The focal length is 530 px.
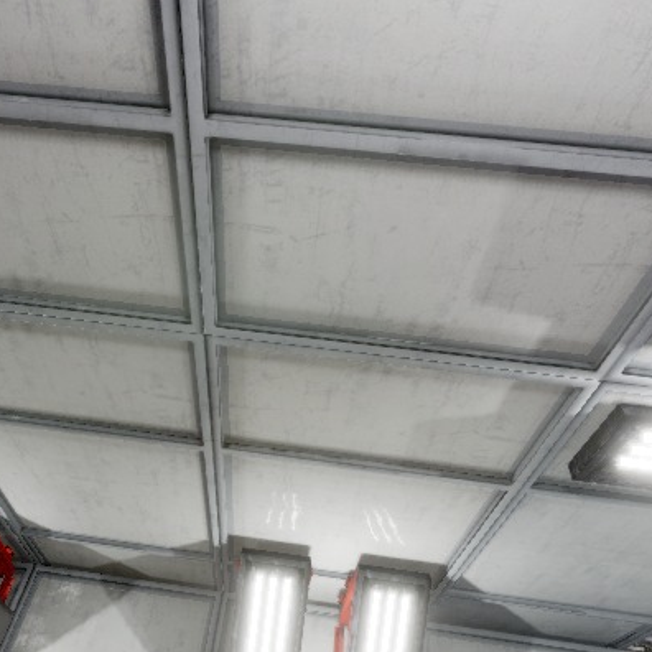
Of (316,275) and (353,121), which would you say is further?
(316,275)

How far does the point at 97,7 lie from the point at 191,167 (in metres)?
0.58

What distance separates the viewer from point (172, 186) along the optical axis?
7.16 feet

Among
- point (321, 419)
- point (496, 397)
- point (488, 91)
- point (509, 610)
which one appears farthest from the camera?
point (509, 610)

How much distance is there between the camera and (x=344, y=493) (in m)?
3.75

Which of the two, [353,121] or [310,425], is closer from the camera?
[353,121]

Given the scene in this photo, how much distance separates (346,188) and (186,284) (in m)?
0.90

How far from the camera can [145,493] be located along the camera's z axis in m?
3.96

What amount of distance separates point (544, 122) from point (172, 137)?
4.41 ft

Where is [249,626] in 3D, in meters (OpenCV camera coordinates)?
(-0.67, 2.60, 4.32)

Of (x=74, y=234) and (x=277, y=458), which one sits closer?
(x=74, y=234)

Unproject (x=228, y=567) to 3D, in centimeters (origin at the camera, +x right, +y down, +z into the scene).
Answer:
(-93, 227, 471)

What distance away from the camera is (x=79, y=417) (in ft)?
10.9

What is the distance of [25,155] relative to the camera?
2.10m

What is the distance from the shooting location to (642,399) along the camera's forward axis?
291 centimetres

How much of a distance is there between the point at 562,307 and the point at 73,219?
88.1 inches

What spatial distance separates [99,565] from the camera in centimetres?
507

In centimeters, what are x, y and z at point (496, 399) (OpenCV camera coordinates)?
(91, 41, 297)

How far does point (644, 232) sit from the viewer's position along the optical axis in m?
2.26

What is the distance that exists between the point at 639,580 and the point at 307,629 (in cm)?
293

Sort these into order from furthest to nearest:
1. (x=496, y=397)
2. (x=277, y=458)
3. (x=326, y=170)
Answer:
(x=277, y=458)
(x=496, y=397)
(x=326, y=170)

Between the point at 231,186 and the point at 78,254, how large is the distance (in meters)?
0.86

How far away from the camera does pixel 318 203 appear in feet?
7.26
